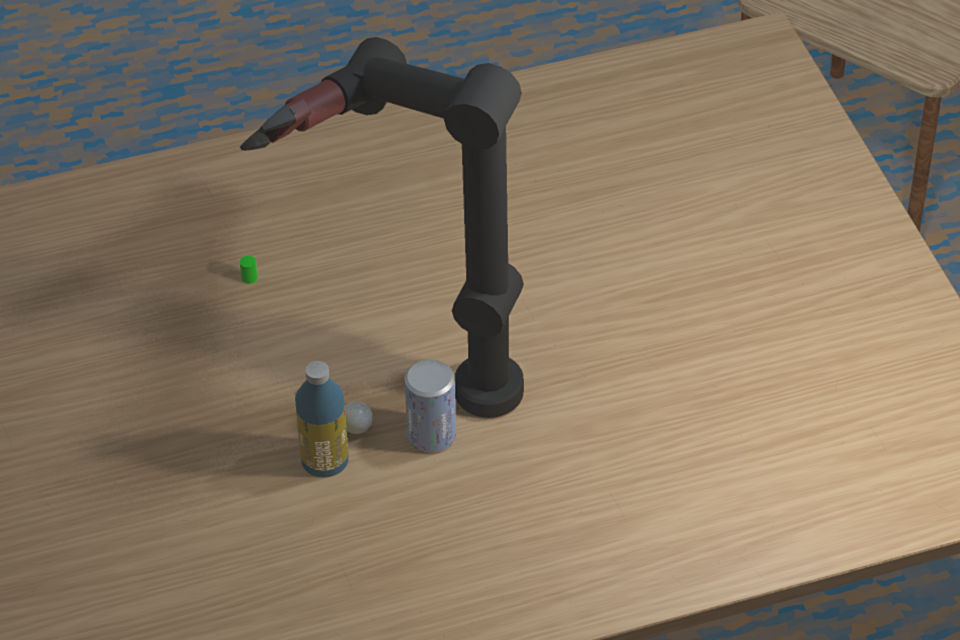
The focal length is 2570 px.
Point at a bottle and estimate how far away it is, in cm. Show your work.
Position in the image: (321, 423)
Edge pixels: (297, 421), (345, 417)
Size in the image = √((345 − 297)² + (421 − 417)²) = 48 px
True size ≈ 6.3 cm
Depth = focal length × true size / size in the image = 2570 × 6.3 / 48 = 337.3 cm
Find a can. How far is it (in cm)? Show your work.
Position in the image: (430, 405)
Edge pixels: (406, 407), (454, 404)
Size in the image = √((454 − 406)² + (407 − 404)²) = 48 px
True size ≈ 6.3 cm
Depth = focal length × true size / size in the image = 2570 × 6.3 / 48 = 337.3 cm
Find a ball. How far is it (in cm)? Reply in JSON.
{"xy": [358, 417], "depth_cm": 345.1}
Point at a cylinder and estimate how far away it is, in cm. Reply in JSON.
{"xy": [248, 269], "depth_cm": 365.3}
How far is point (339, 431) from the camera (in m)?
3.379
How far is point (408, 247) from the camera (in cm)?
372.0
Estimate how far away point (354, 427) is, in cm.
345.5
